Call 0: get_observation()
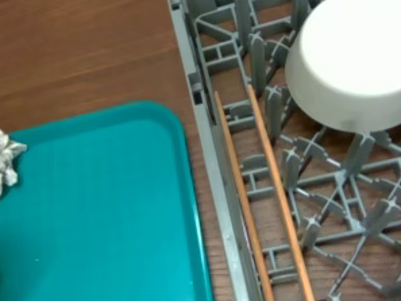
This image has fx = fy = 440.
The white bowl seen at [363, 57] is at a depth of 34.8 cm.
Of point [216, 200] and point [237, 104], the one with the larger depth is point [237, 104].
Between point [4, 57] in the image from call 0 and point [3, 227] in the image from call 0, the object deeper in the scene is point [4, 57] in the image from call 0.
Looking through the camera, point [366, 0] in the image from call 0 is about 36.4 cm away.
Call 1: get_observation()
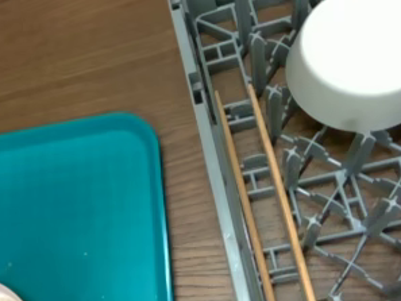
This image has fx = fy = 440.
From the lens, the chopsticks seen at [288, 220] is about 37.4 cm away.
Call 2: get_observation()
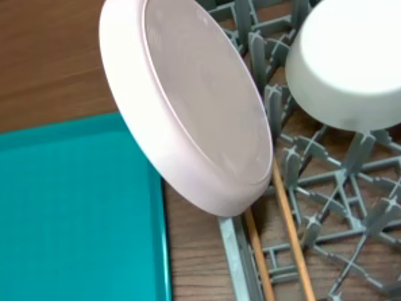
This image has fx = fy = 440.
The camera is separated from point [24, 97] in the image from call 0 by 50.6 cm.
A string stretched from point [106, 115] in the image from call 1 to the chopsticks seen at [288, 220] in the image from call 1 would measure 21.4 cm.
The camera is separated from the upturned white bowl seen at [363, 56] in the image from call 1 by 34.8 cm.
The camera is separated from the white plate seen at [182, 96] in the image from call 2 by 27.4 cm.
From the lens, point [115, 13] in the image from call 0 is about 52.8 cm away.
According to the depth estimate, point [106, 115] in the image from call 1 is 45.7 cm from the camera.
